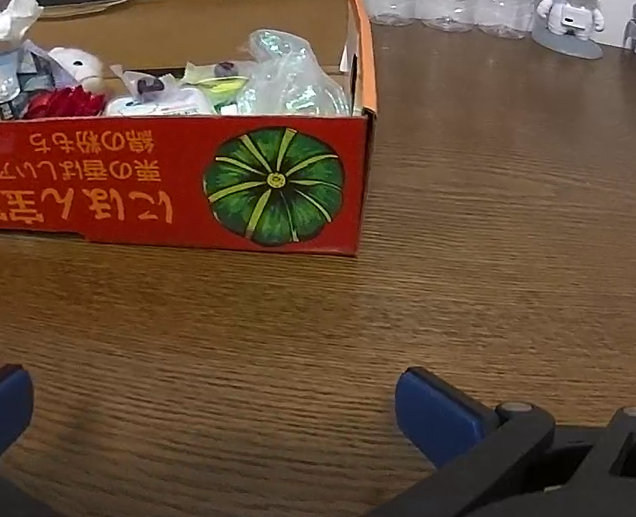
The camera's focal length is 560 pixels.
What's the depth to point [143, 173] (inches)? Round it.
9in
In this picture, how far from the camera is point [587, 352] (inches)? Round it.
8in
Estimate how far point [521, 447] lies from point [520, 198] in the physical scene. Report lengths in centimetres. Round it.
25cm
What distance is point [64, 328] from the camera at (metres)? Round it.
0.22m
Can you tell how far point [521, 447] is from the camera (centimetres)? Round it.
8cm
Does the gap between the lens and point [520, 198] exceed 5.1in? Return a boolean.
True
